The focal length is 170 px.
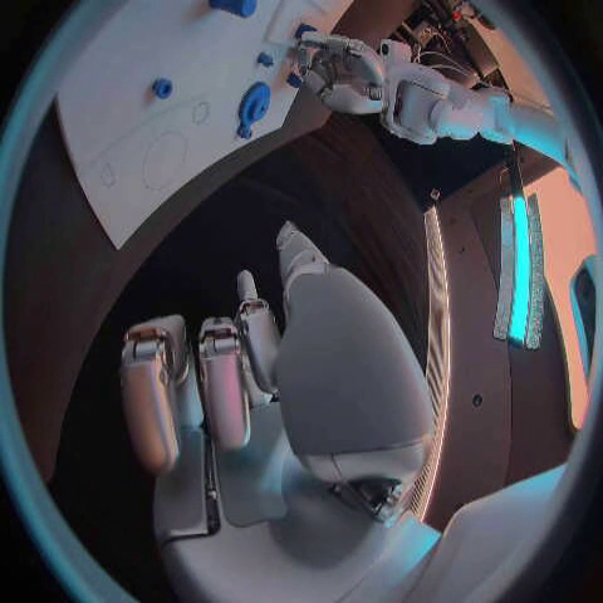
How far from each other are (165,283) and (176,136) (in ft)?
0.634

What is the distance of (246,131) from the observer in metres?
0.215

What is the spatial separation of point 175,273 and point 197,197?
0.121m

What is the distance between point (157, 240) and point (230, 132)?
0.185m

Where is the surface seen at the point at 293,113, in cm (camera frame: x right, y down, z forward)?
(-1.0, -38.9, 33.6)

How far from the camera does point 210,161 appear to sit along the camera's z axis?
8.43 inches

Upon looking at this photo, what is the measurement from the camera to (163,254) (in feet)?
0.775

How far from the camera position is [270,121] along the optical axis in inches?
10.78

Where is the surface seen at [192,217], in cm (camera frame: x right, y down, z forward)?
(-20.0, -12.8, 27.3)

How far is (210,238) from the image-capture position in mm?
305

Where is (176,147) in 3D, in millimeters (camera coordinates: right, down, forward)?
(-142, -144, 136)

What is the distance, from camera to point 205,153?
19.1 centimetres

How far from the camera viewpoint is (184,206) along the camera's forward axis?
241 mm

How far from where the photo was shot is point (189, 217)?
26.7cm

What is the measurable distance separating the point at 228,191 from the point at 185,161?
16.9cm

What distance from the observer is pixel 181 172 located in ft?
0.568
